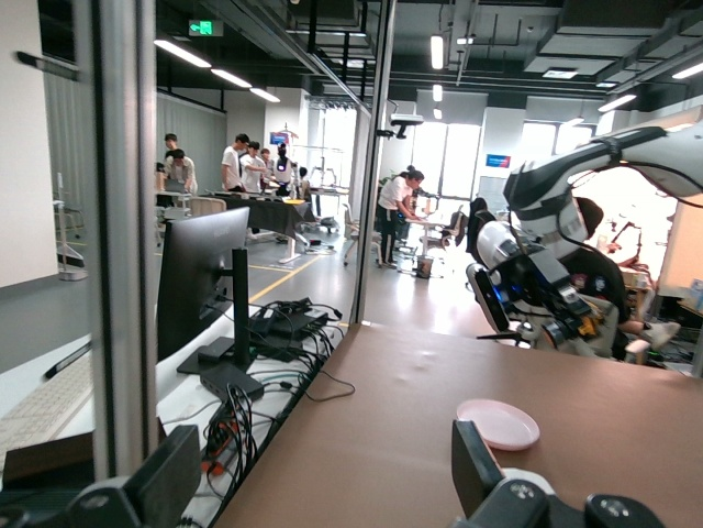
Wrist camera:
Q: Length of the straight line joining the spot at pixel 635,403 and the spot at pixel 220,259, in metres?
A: 1.218 m
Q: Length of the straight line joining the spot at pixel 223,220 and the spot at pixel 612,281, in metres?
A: 1.905 m
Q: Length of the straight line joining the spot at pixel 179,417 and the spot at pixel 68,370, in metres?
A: 0.374 m
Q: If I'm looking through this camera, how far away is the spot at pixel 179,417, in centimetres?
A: 90.6 cm
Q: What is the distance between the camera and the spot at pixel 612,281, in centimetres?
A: 209.8 cm
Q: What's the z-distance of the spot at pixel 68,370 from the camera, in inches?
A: 41.4 in
